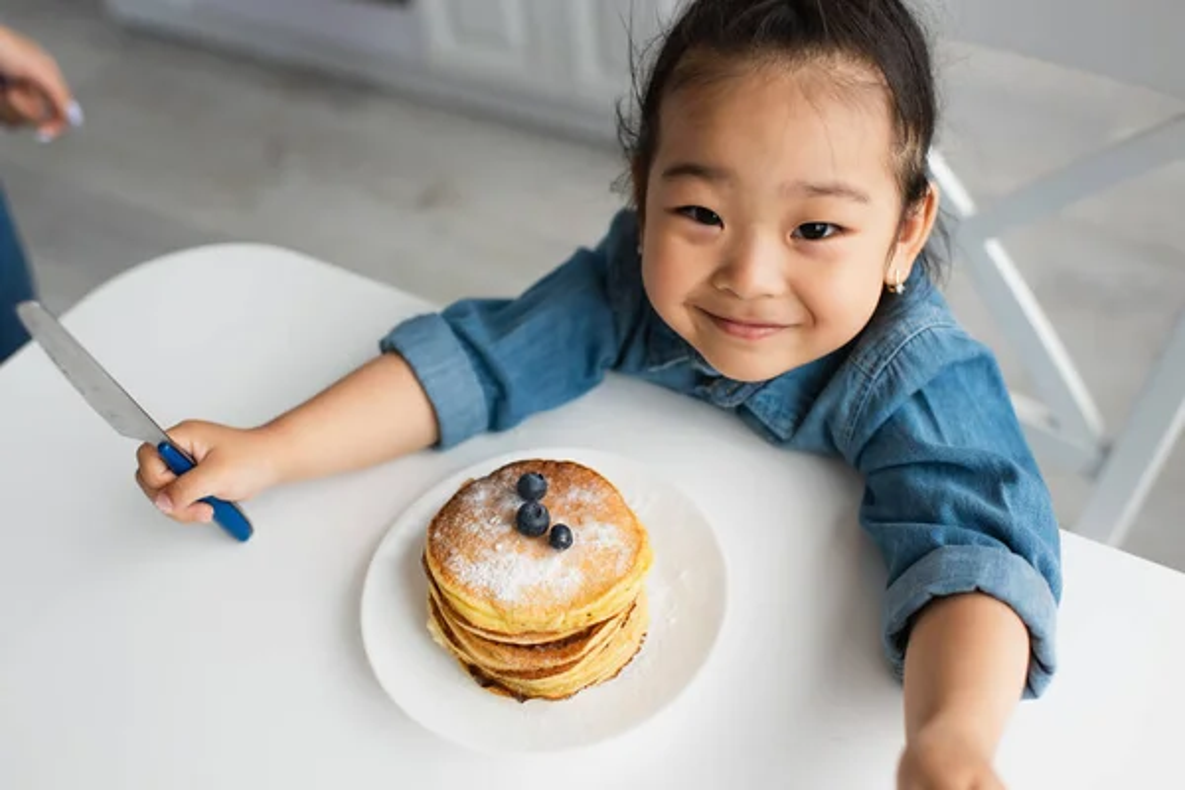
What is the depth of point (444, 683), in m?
0.718
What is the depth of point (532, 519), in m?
0.695
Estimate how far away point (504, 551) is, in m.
0.691
